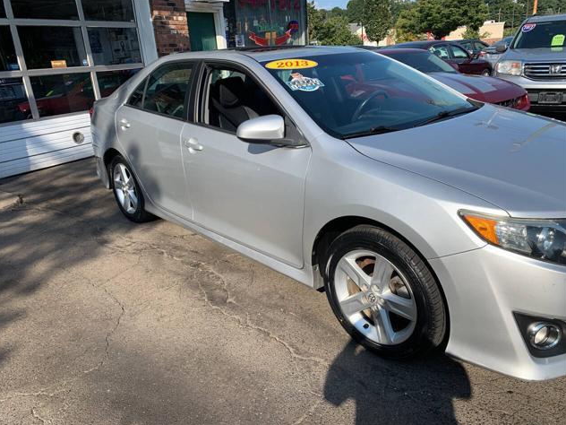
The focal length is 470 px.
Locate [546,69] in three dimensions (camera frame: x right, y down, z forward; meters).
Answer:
(4.28, -2.32, 7.65)

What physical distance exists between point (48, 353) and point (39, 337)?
0.23 metres

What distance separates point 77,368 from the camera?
2745 millimetres

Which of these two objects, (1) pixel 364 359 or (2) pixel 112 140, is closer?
(1) pixel 364 359

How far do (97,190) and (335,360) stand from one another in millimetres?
4534

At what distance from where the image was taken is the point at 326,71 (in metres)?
3.27

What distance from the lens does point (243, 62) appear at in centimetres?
324

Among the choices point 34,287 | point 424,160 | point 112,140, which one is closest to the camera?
point 424,160

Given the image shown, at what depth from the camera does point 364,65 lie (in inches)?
140

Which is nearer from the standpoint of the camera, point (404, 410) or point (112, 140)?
point (404, 410)

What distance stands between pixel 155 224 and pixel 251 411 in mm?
2877

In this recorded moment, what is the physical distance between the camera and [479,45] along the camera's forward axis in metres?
20.0

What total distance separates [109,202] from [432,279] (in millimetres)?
4410

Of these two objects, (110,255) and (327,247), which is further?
(110,255)

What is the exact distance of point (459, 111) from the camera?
3220mm

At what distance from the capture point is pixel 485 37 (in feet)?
203

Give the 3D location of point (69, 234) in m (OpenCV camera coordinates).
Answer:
(-2.14, 0.22, 4.73)

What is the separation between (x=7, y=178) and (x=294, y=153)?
5899 millimetres

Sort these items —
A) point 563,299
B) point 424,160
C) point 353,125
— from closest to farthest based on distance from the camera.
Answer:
point 563,299
point 424,160
point 353,125

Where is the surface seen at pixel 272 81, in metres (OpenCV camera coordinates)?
(-0.07, -0.84, 3.01)

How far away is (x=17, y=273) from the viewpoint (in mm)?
3982

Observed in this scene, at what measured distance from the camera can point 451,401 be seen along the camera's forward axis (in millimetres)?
2295

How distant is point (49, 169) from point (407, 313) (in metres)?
6.71
